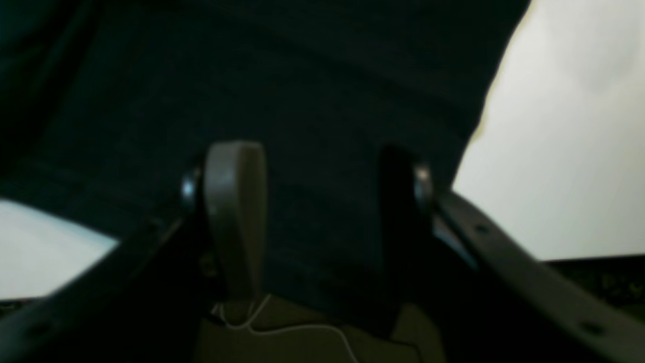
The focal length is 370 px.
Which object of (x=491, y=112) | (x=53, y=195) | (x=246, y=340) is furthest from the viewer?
(x=246, y=340)

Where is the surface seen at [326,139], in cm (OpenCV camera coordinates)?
(0.2, -1.9, 17.0)

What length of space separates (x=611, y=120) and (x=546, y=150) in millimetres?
48

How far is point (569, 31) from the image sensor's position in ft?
0.687

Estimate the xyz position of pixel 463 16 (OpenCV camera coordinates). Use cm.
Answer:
(7.2, -8.4, 19.4)

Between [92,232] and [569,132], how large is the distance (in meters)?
0.234

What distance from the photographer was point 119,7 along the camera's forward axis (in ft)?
0.523

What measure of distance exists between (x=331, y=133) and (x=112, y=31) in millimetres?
101

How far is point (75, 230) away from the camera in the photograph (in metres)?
0.146

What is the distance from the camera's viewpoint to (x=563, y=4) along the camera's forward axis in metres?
0.211

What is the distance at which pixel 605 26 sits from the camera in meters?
0.215

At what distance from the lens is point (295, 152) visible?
16.7 centimetres

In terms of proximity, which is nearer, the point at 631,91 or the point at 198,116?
the point at 198,116

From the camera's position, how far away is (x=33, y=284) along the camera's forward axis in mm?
140

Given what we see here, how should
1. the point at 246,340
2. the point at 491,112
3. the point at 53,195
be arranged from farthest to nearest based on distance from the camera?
1. the point at 246,340
2. the point at 491,112
3. the point at 53,195

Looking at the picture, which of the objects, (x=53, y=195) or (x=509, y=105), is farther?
(x=509, y=105)

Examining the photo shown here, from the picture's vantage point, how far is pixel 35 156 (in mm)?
145

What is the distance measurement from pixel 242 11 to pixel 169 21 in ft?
0.103

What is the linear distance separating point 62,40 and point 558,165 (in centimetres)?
23.8

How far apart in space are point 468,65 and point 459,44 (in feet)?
0.037

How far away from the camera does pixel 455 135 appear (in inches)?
7.28

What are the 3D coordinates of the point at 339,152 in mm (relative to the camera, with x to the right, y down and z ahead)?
(8, -13, 171)

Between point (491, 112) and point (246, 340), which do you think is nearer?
point (491, 112)
